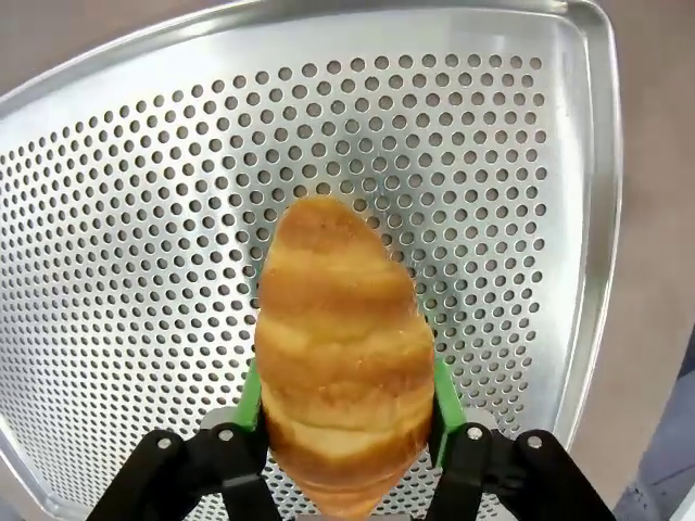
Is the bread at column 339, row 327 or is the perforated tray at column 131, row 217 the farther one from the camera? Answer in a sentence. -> When the bread at column 339, row 327 and the perforated tray at column 131, row 217 are compared by camera distance, the farther is the perforated tray.
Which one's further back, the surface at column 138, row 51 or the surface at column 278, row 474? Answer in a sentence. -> Of the surface at column 138, row 51 and the surface at column 278, row 474, the one sitting further away is the surface at column 278, row 474.
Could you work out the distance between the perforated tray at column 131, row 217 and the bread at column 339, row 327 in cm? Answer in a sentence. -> A string stretched from the perforated tray at column 131, row 217 to the bread at column 339, row 327 would measure 9.9 centimetres.
